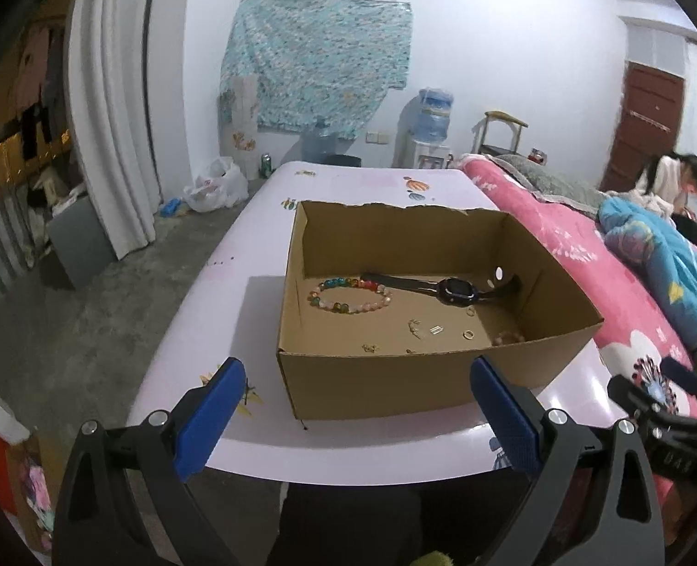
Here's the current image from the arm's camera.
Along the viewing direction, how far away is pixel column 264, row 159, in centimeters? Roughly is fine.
approx. 186 cm
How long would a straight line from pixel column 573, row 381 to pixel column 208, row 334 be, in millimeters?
approx. 450 mm
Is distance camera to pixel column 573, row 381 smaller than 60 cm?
yes
